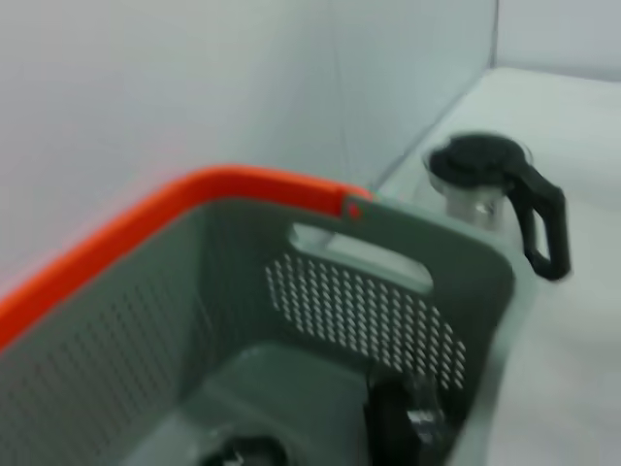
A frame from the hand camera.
### The point at <310, 306> is less than 1000 mm from camera, true?
yes

### Find out if the point at <452, 160> is farther than 260 mm from the camera
yes

### Now find how far the point at <34, 324> is from the point at <310, 306>. No need to be exact. Tell me briefly.
Close to 202 mm.

